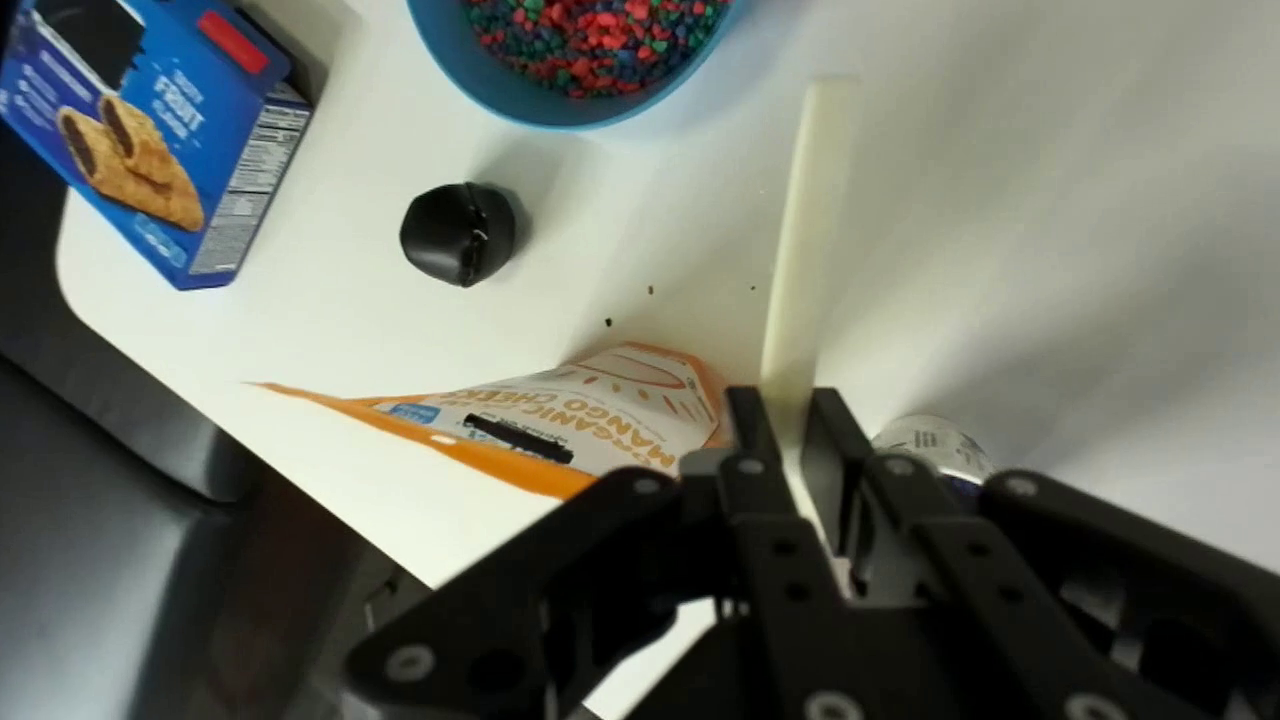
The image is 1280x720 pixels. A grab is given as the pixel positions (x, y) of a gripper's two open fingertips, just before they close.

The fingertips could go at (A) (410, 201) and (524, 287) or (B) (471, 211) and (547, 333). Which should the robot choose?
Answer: A

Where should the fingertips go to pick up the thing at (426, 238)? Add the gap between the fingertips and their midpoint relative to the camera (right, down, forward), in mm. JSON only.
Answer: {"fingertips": [[462, 165], [481, 300]], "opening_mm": 75, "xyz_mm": [-97, -73, 412]}

